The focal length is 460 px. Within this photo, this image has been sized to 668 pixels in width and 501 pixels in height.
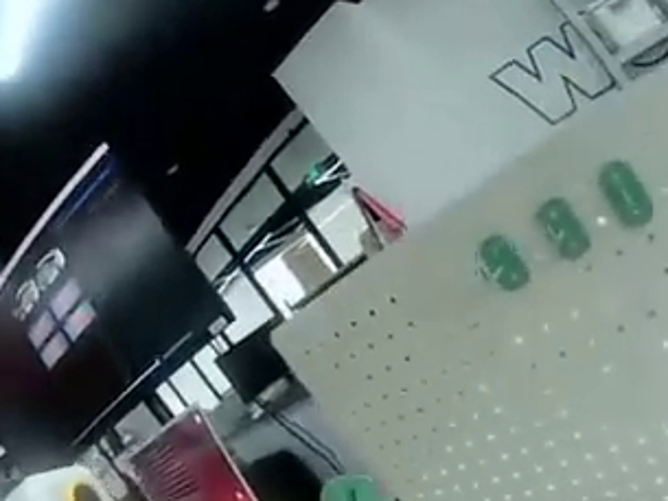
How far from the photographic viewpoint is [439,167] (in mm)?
2796

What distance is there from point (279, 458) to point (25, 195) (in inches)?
90.36

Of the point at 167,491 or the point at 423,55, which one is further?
the point at 423,55

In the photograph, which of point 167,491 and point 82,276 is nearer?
point 82,276

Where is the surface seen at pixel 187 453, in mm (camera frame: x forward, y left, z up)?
(739, 268, -351)

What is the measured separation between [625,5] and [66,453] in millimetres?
2431

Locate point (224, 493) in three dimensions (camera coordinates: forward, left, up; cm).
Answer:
(69.6, 19.5, -40.5)

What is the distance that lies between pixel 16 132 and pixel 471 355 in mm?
2598

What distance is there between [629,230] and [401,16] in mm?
2852

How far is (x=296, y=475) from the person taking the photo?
2353 millimetres

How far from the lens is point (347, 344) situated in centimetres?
43.2

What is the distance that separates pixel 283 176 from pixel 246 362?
2.03 metres

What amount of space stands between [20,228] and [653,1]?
141.48 inches

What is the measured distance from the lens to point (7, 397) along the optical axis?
0.70 metres

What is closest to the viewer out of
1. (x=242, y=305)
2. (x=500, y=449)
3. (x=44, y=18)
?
(x=500, y=449)

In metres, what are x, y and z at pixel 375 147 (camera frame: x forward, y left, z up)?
(2.948, -0.260, 0.671)

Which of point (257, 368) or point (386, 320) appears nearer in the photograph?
point (386, 320)

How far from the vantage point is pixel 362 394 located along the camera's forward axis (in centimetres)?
44.7

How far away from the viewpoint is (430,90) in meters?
2.72

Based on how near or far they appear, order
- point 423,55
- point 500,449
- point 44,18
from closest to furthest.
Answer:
point 500,449 → point 44,18 → point 423,55

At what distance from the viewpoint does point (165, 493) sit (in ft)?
2.61

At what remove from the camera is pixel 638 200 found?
0.25 m

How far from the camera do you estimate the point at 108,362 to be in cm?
66.2
